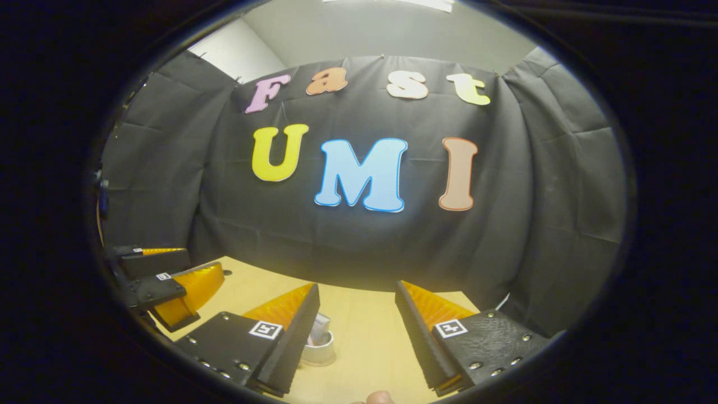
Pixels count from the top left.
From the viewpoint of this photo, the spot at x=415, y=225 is 631 millimeters away.
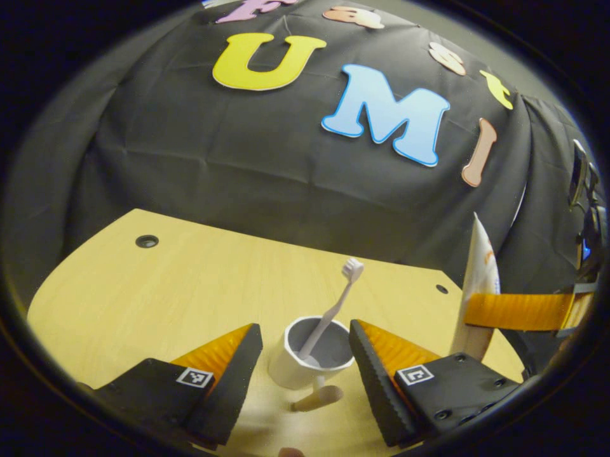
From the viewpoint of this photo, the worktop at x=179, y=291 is 292 millimeters away.
